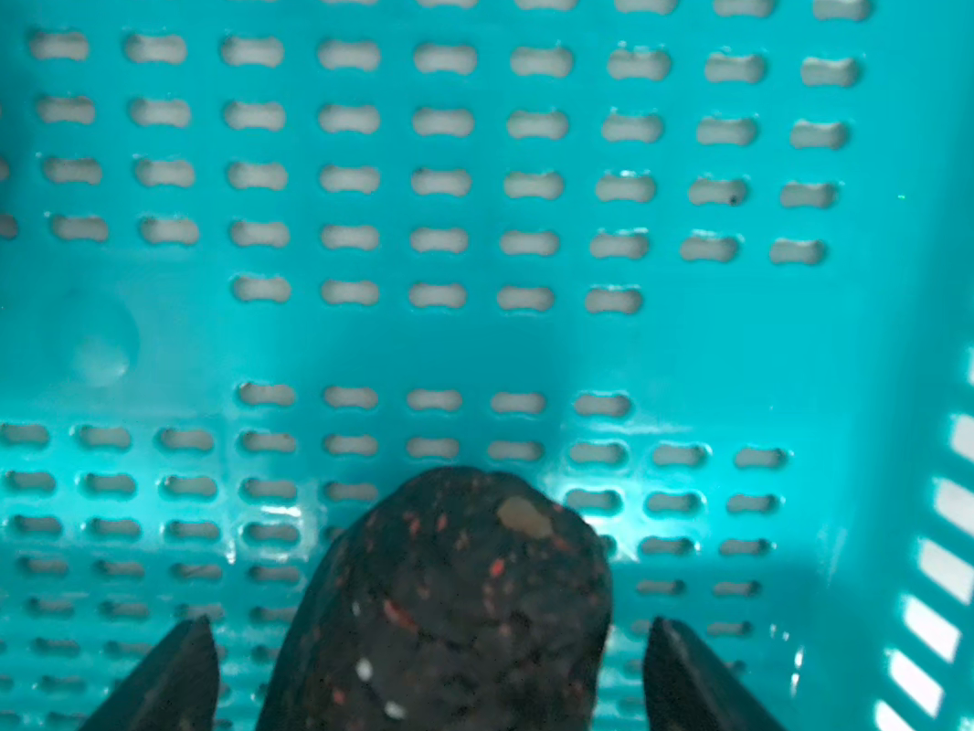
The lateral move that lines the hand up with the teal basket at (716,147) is 4.7 centimeters right.
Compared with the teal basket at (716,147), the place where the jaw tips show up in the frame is lower.
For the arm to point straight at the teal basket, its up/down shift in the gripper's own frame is 6.5 centimeters up.
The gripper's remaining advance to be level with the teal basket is 3.8 centimeters.
